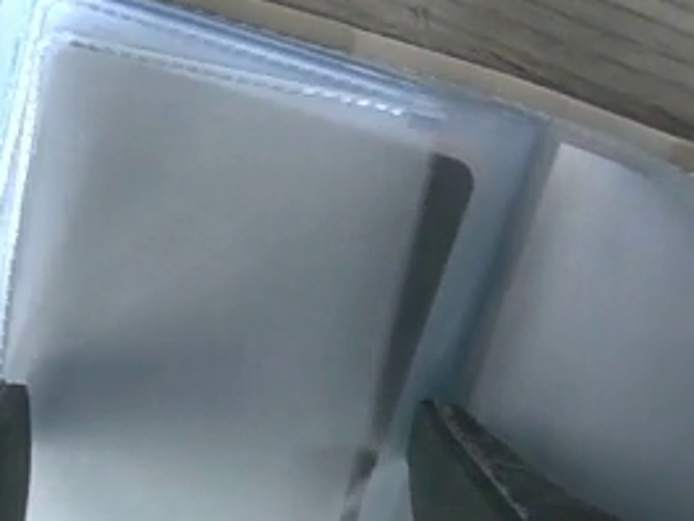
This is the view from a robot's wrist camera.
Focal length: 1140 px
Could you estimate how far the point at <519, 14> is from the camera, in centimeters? approximately 14.4 cm
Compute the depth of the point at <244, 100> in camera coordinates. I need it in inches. approximately 5.6 in
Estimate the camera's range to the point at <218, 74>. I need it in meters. approximately 0.142 m
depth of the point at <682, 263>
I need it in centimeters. approximately 13.9 cm
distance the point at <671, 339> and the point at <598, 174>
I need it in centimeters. approximately 2.2 cm
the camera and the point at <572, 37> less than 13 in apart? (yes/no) yes
